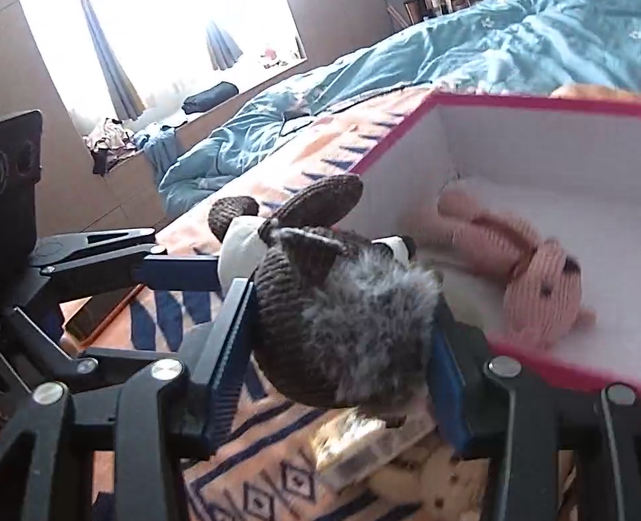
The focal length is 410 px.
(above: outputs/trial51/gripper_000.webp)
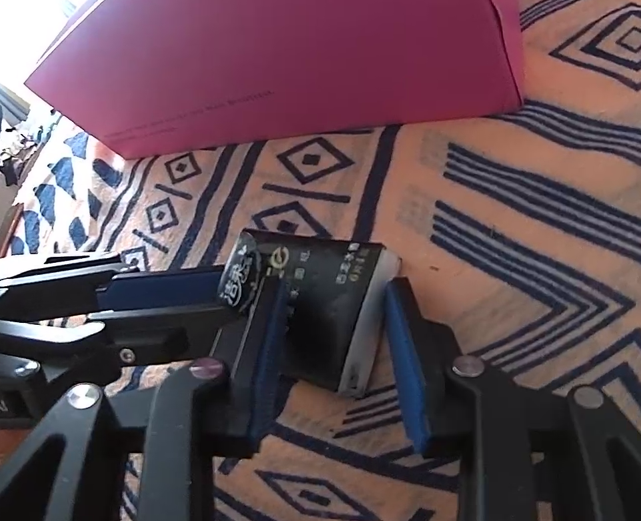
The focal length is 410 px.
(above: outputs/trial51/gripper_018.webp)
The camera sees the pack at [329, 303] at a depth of twelve centimetres.
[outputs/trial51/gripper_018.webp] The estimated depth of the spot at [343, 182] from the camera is sixteen centimetres.
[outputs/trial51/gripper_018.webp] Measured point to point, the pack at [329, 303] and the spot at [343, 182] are six centimetres apart.
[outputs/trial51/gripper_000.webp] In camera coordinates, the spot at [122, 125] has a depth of two hundred eight centimetres.
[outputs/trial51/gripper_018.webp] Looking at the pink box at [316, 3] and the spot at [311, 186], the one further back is the spot at [311, 186].
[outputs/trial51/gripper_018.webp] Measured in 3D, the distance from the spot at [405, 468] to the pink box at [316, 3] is fourteen centimetres.
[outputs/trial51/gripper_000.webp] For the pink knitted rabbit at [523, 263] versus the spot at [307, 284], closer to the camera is the spot at [307, 284].
